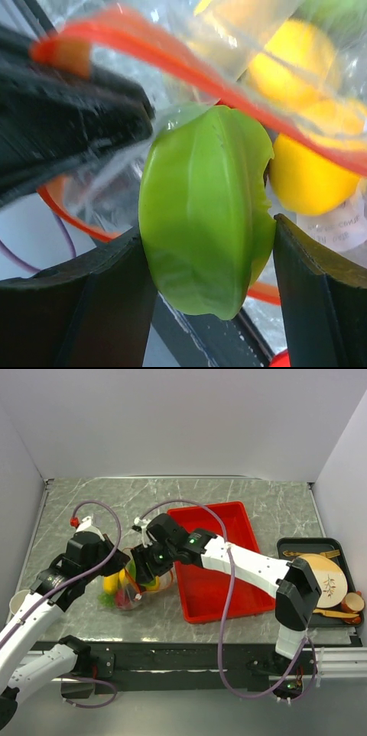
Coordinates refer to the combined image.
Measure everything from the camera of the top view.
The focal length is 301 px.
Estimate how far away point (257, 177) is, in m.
0.114
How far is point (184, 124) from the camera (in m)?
0.103
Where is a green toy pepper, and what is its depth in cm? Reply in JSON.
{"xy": [207, 210], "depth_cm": 10.4}
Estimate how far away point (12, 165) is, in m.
0.080
